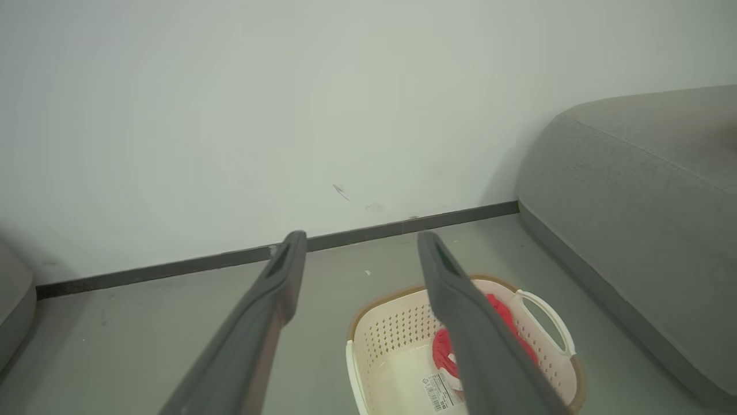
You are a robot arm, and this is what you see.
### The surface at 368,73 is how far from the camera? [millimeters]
550 mm from the camera.

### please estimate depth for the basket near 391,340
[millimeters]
It's roughly 516 mm from the lens.

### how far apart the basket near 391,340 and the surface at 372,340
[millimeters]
~49 mm

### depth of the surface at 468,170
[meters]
I'd say 0.737 m.

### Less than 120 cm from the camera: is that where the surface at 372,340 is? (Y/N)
Y

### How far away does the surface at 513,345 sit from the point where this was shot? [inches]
The camera is 2.5 in from the surface at 513,345.

